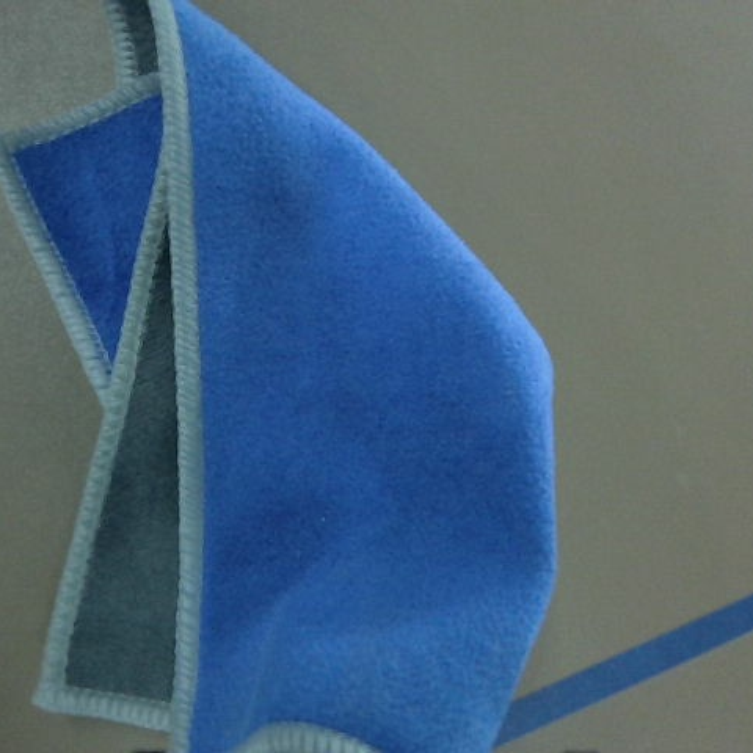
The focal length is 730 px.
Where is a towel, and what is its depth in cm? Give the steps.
Position in the image: (308, 568)
Opposite edges: (99, 397), (545, 350)
Size in the image = sqrt((545 - 99)^2 + (397 - 350)^2) = 448 px
True size: about 11.9 cm
Distance from the camera = focal length * true size / size in the image = 730 * 11.9 / 448 = 19.4 cm
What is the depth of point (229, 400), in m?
0.194
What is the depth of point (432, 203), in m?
0.223
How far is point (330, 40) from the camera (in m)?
0.224
